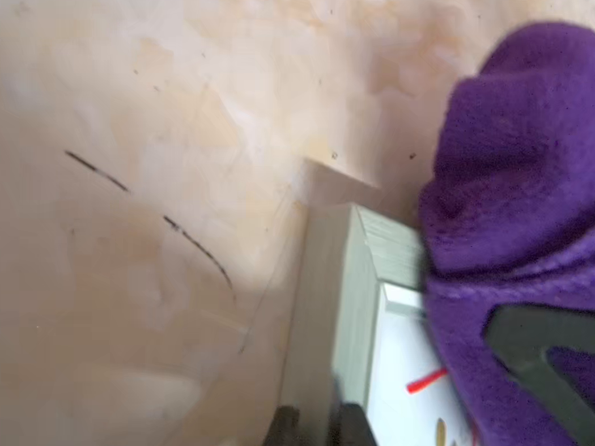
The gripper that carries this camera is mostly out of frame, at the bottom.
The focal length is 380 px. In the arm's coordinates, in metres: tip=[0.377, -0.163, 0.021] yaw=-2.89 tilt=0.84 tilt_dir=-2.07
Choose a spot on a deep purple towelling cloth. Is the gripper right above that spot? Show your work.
Deep purple towelling cloth: pixel (560, 215)
Spot straight below the gripper: (310, 424)
Gap right in the picture ~ 0.044 m
Gap up in the picture ~ 0.048 m
Picture right, in the arm's axes = (cos(yaw), sin(yaw)) = (cos(-2.89), sin(-2.89)) = (-0.969, -0.249)
Picture up, in the arm's axes = (-sin(yaw), cos(yaw)) = (0.249, -0.969)
Move = gap right * picture right + gap up * picture up = 0.044 * (-0.969, -0.249) + 0.048 * (0.249, -0.969) = (-0.031, -0.057) m
New position = tip + move = (0.377, -0.163) + (-0.031, -0.057) = (0.346, -0.220) m
Length of the move = sqrt((-0.031)**2 + (-0.057)**2) = 0.065 m
Lined up (within 0.02 m)? 0.065 >= 0.02, so no
